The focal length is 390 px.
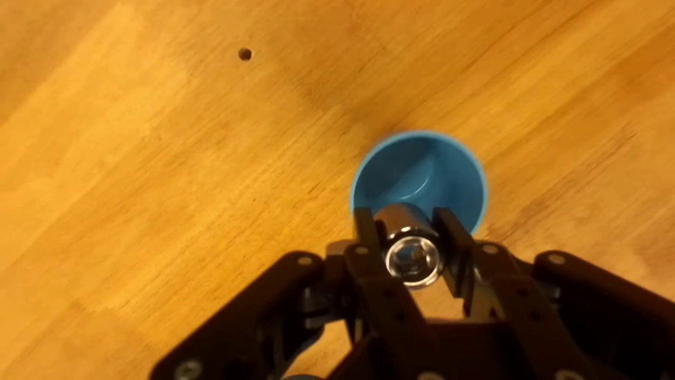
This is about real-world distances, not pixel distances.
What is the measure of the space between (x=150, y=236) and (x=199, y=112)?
4.34 inches

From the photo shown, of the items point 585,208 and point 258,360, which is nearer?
point 258,360

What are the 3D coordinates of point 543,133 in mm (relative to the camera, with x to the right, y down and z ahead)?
(155, -44, 293)

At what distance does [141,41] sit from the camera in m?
0.283

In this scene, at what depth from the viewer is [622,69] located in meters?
0.282

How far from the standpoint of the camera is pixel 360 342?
91mm

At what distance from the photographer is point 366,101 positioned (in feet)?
0.950

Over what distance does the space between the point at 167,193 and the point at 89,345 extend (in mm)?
158

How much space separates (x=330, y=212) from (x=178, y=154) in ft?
0.416

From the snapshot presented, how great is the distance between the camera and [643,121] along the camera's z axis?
0.289 meters

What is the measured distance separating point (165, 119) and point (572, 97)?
12.03 inches

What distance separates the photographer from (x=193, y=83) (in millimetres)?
289

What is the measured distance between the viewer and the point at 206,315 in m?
0.329

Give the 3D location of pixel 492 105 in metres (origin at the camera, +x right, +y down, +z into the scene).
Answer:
(0.115, -0.064, 0.289)

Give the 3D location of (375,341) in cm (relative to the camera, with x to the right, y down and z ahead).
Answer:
(0.8, 3.3, 8.5)

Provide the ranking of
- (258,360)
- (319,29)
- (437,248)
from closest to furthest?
(258,360) < (437,248) < (319,29)

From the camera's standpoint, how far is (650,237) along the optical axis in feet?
1.009

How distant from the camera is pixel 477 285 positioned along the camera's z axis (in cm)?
12.2

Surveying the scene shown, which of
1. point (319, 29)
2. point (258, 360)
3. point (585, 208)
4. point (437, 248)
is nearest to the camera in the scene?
point (258, 360)

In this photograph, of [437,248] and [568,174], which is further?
[568,174]

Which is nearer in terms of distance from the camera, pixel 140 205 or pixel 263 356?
pixel 263 356

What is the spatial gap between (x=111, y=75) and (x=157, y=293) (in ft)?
0.579

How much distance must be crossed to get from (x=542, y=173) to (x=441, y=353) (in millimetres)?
266
